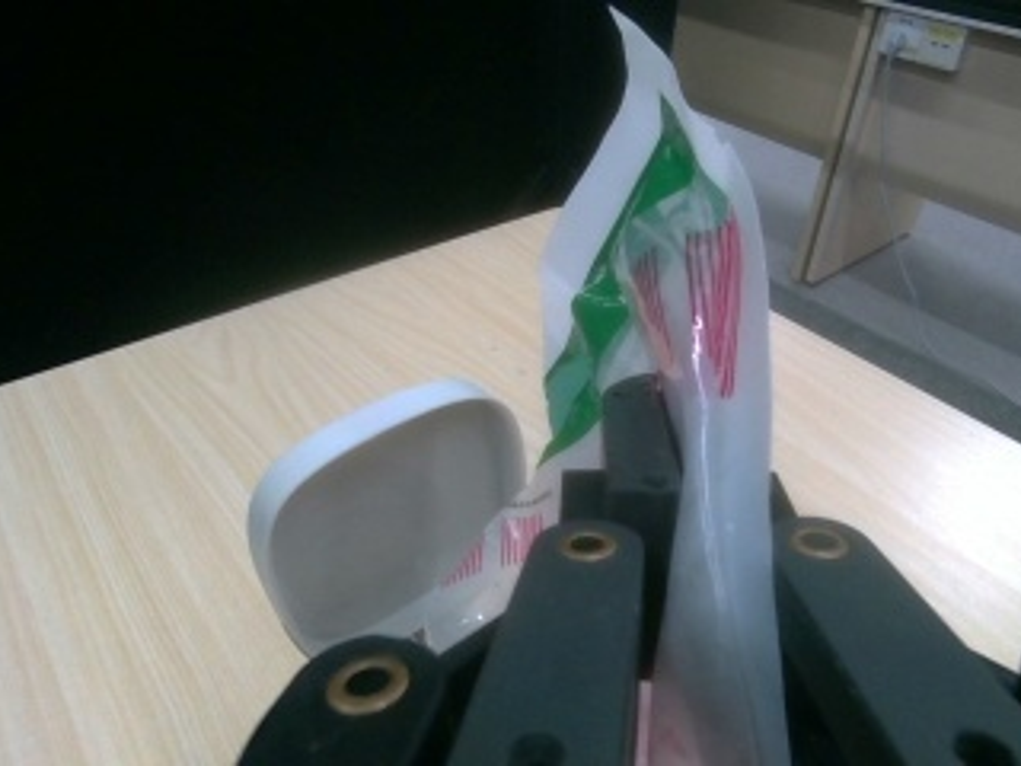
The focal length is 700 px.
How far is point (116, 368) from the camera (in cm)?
44.2
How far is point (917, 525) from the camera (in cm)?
38.6
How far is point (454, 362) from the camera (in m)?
0.469
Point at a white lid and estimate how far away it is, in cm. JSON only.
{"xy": [374, 505], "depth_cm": 17.4}
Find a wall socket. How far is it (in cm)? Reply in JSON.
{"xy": [926, 39], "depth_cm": 141.6}
